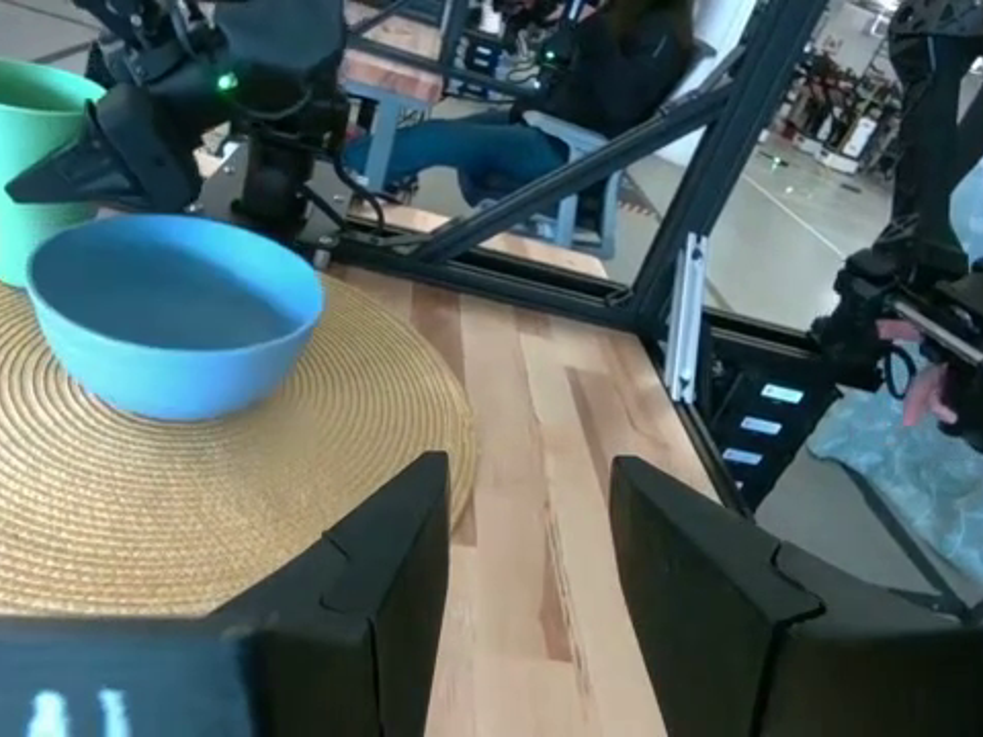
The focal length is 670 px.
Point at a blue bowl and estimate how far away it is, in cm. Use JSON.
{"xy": [175, 297], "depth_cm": 41.1}
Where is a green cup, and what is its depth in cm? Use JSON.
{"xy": [23, 119], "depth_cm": 35.3}
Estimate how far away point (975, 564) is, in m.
1.75
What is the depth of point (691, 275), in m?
0.58
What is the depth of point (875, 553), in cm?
181.2
